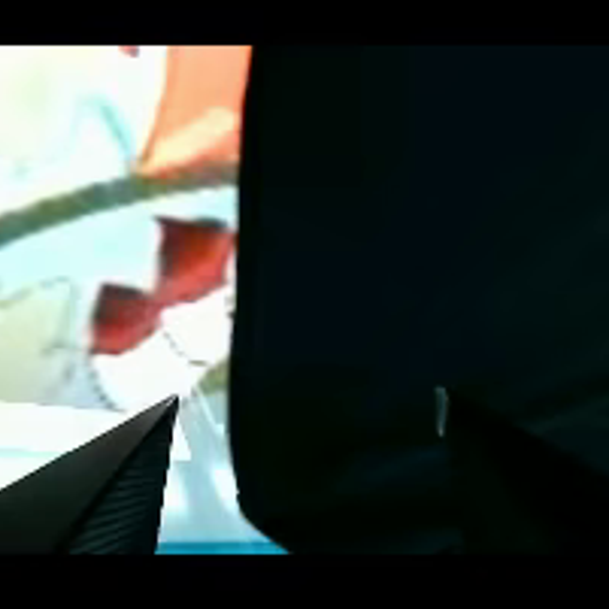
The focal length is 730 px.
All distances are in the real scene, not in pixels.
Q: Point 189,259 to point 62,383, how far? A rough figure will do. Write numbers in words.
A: five centimetres
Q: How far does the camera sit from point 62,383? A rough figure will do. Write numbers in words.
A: nineteen centimetres
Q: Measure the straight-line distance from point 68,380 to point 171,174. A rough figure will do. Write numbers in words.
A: six centimetres
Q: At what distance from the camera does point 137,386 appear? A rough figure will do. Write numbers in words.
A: nineteen centimetres
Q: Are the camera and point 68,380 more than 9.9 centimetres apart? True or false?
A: true
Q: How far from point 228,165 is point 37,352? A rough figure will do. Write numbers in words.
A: seven centimetres
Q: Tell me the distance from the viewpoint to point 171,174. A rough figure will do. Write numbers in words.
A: seventeen centimetres
